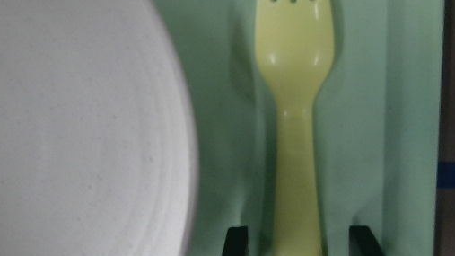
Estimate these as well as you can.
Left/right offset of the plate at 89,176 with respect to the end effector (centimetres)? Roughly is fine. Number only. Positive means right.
-8
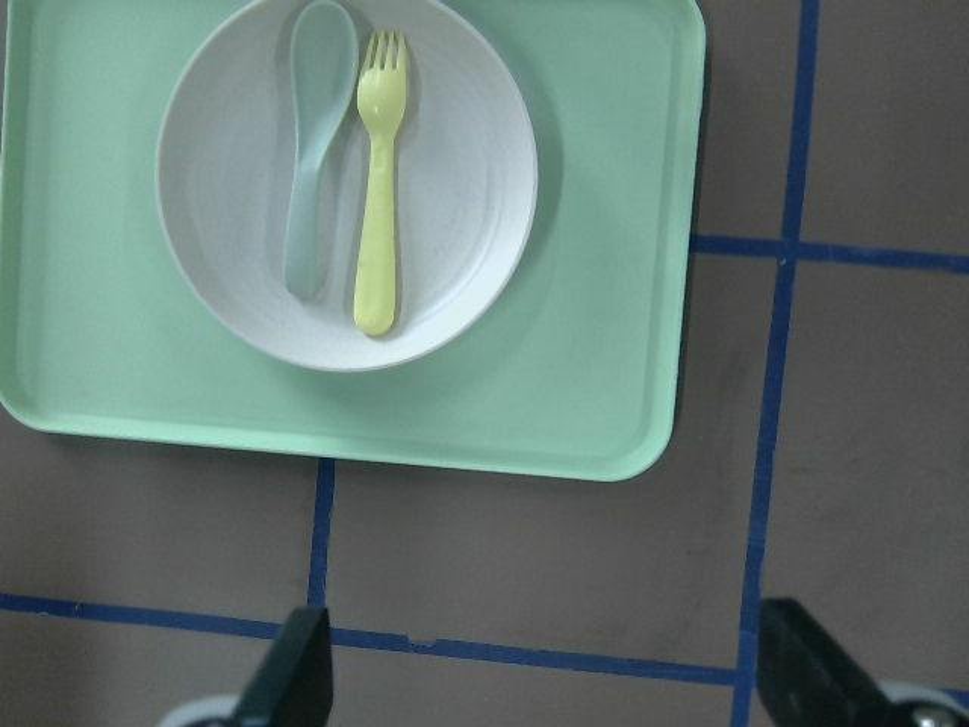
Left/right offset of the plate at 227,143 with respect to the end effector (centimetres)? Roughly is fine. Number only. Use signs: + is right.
-15
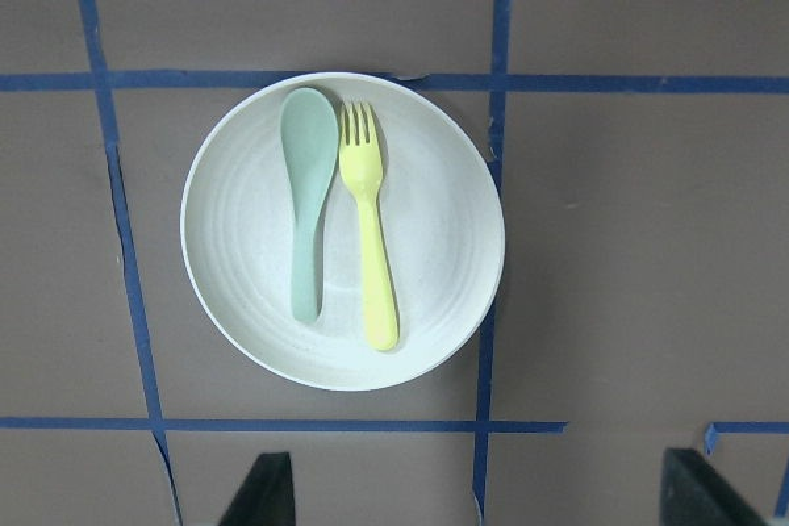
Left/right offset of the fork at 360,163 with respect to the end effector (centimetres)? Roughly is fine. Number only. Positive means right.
-6
